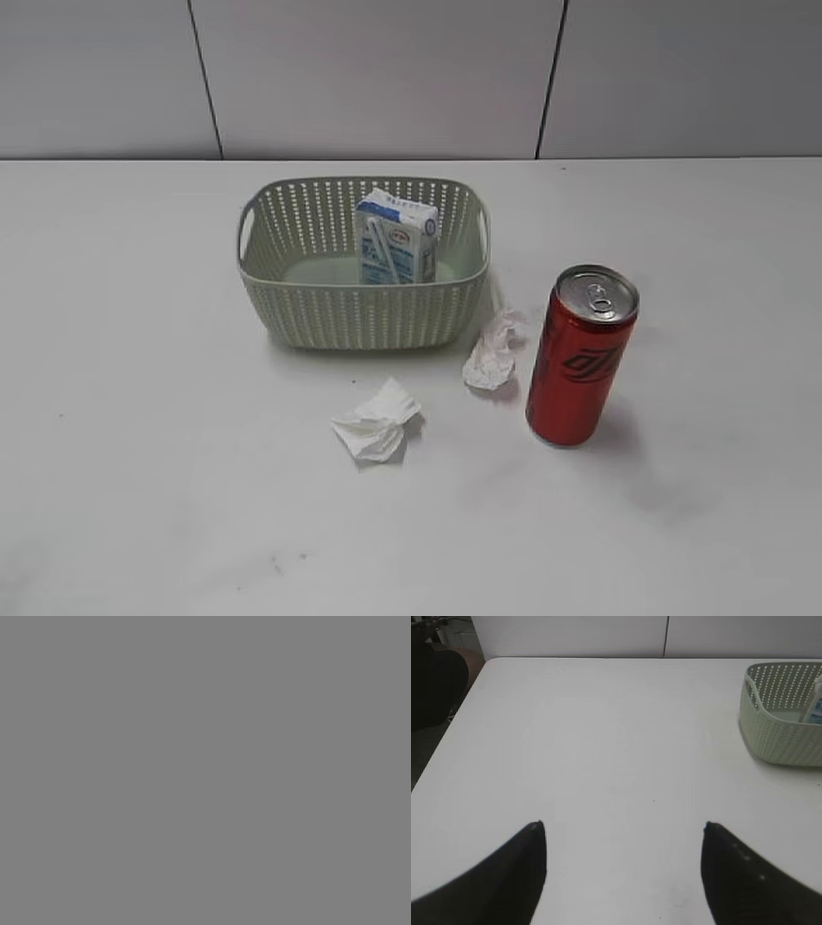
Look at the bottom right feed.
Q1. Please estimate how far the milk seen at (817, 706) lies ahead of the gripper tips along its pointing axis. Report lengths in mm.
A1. 341 mm ahead.

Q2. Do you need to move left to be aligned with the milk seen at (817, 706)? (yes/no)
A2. No

